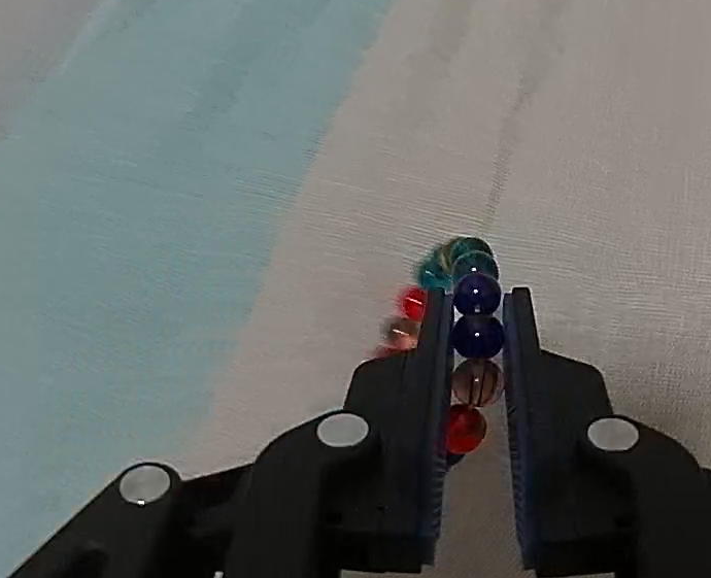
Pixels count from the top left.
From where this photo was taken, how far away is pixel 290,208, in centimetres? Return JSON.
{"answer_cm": 20.0}

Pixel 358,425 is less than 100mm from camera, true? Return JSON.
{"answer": true}

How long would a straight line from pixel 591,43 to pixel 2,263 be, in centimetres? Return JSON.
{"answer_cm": 23.5}

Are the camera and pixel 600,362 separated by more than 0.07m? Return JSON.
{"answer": true}

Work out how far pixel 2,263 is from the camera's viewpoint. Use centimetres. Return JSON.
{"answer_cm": 21.8}

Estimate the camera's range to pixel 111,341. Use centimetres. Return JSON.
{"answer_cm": 19.5}

